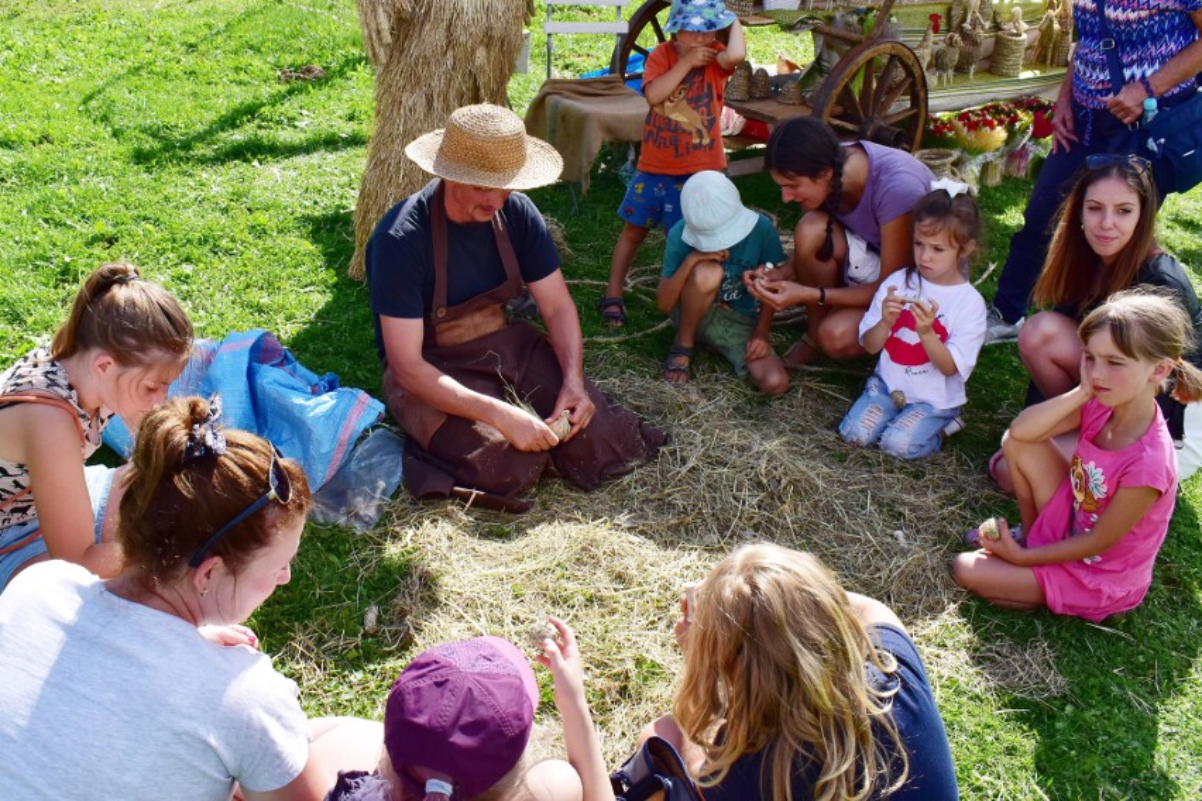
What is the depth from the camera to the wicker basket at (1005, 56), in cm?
716.4
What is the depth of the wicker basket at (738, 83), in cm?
670.7
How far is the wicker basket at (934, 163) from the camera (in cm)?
647.7
